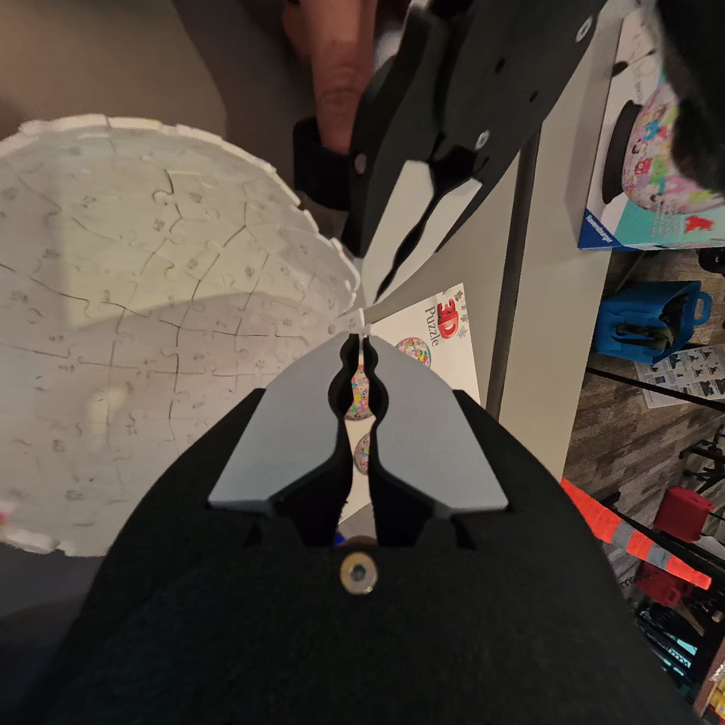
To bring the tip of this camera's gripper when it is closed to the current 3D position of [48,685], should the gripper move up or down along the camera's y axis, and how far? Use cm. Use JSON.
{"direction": "down", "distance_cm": 5.4}

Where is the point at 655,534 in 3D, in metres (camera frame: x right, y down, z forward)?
(1.856, 1.091, 1.925)

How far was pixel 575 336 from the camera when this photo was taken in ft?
1.181

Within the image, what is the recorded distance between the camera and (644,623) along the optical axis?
3.445 m

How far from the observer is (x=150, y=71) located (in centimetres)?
13.8

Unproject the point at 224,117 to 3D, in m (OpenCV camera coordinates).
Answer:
(-0.070, -0.124, 0.154)

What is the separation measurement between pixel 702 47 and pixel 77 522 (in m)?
0.192

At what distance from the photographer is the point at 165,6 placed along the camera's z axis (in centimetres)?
13.5

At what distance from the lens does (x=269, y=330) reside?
0.172 meters

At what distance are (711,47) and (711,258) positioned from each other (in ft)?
5.204

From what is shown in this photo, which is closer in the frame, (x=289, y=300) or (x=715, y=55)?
(x=715, y=55)

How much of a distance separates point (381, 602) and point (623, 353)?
6.584 feet

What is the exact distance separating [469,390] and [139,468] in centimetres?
25.9

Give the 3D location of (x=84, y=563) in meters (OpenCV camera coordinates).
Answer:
(-0.158, 0.114, 0.173)

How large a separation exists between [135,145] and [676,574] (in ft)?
6.214

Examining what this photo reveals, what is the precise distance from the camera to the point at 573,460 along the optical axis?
1901 mm

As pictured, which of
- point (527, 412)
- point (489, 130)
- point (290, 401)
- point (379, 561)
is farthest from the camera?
point (527, 412)

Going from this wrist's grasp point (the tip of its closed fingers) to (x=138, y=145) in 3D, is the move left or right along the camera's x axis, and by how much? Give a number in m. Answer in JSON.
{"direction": "left", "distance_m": 0.066}

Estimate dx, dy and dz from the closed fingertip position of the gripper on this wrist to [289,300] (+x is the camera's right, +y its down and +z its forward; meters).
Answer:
(-0.039, -0.023, 0.019)

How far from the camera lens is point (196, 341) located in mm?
166

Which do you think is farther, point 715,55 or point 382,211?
point 382,211

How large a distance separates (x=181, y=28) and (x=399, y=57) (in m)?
0.128

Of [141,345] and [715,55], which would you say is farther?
[141,345]

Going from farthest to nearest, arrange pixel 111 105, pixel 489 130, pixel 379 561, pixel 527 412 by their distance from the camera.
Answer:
pixel 527 412 > pixel 111 105 > pixel 489 130 > pixel 379 561

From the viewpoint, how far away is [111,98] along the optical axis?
13.4 centimetres

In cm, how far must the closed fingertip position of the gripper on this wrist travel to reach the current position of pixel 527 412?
29.1

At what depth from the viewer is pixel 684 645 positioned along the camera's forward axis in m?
3.337
